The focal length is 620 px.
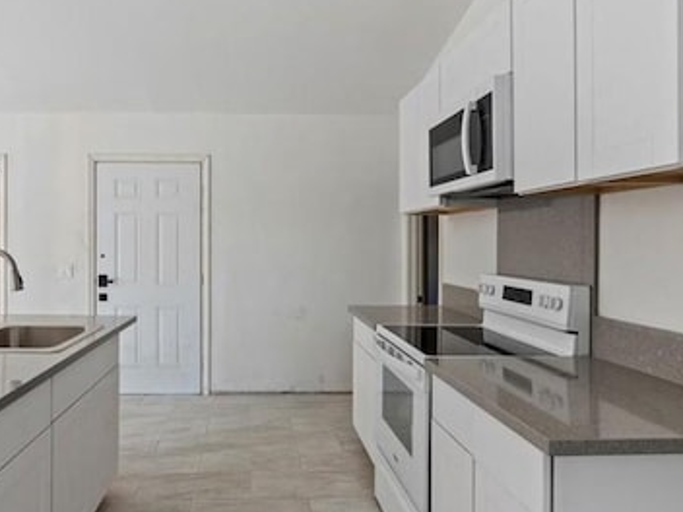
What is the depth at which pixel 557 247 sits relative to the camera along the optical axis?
8.62 feet

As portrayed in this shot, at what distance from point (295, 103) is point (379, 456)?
2883 mm

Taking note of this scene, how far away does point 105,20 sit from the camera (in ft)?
12.2

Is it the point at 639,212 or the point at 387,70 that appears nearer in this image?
the point at 639,212

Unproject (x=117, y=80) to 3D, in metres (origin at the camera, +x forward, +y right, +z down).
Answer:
(4.38, -1.68, -1.31)

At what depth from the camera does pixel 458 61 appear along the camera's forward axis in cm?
266

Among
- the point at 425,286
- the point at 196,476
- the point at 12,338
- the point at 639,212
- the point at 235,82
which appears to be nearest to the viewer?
the point at 639,212

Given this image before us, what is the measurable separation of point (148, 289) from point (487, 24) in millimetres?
3572

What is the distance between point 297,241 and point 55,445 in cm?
320

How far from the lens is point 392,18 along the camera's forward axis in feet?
12.9

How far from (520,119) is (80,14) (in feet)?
9.57

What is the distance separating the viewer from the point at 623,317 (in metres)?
2.20

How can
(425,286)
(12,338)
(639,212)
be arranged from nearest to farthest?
(639,212)
(12,338)
(425,286)

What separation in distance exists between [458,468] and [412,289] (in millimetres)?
3199

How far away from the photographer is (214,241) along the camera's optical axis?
501 cm

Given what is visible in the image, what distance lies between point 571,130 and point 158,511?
2463 mm

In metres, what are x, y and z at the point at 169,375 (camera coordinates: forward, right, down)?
(5.05, -1.42, 0.97)

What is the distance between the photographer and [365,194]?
5196 mm

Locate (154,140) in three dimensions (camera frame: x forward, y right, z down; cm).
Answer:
(487, -154, -95)

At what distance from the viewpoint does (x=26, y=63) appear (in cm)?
410

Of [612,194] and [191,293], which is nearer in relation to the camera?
[612,194]

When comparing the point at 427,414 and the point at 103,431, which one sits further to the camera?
the point at 103,431

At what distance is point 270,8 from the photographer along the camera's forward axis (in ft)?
12.3
